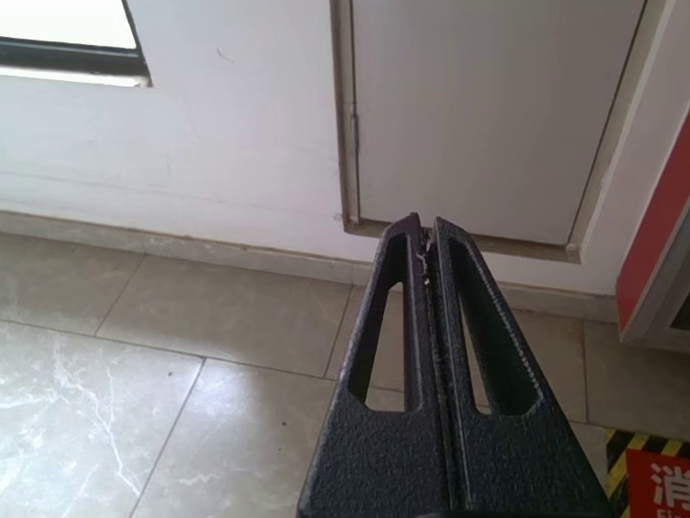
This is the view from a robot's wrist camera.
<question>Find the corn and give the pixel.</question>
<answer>not in frame</answer>
